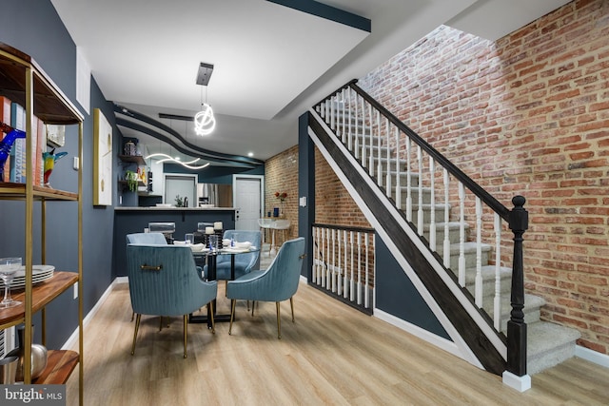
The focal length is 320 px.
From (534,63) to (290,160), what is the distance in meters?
5.67

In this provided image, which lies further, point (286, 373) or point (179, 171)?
point (179, 171)

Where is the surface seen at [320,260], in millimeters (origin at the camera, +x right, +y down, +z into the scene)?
(226, 821, 4543)

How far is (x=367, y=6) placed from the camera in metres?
2.47

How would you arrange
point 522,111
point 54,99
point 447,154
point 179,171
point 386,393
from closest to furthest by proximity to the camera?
point 54,99, point 386,393, point 522,111, point 447,154, point 179,171

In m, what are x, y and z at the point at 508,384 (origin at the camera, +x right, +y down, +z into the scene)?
(1.32, 1.17, 2.04)

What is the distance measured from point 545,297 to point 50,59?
4284 mm

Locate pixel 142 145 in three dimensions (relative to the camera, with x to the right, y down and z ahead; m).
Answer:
(-3.69, -1.30, 7.19)

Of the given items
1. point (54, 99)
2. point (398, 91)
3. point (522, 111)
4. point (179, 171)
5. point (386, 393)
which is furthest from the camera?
point (179, 171)

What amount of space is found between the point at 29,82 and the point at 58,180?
1.60 m

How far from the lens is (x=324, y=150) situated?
440 cm

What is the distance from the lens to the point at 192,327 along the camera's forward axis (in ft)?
10.00

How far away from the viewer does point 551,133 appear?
103 inches

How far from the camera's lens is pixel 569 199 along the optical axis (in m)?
2.50

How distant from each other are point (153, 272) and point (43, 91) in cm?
138

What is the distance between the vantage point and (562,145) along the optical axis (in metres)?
2.54

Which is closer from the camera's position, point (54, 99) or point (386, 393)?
point (54, 99)

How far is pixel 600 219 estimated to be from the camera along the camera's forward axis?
7.61 ft

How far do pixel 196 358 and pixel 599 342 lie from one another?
3.00 metres

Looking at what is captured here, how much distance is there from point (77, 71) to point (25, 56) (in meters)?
2.15

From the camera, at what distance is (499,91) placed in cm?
305

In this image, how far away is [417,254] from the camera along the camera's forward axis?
9.30ft

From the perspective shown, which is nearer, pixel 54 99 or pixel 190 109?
pixel 54 99
